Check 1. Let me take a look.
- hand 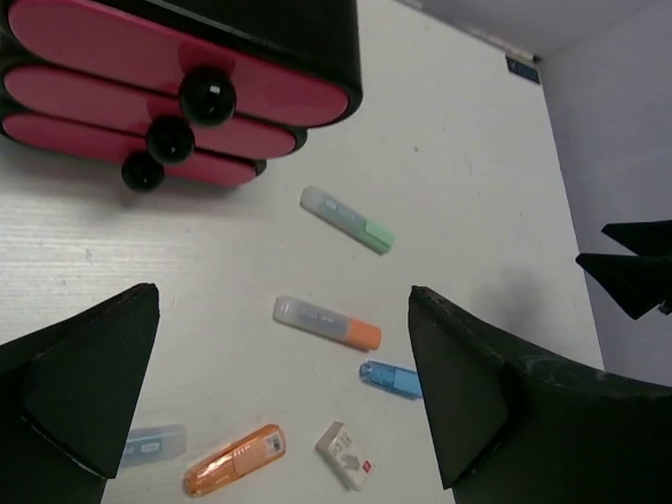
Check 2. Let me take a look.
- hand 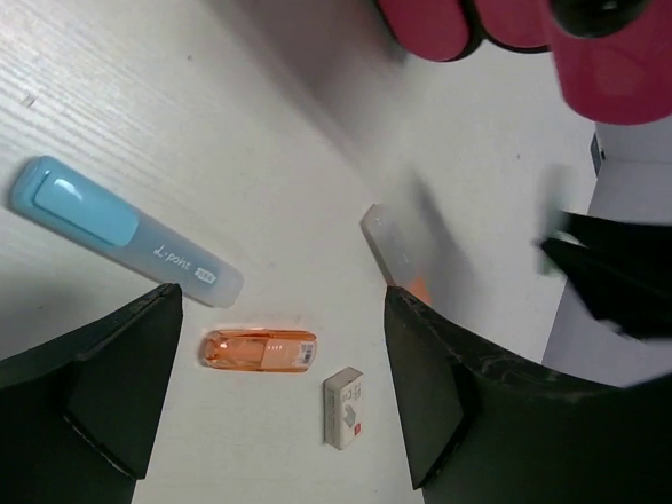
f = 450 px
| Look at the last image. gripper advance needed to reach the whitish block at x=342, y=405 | 36 millimeters |
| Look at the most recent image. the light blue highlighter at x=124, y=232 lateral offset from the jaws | Left: 68 millimeters |
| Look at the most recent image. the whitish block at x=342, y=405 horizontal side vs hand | Right |
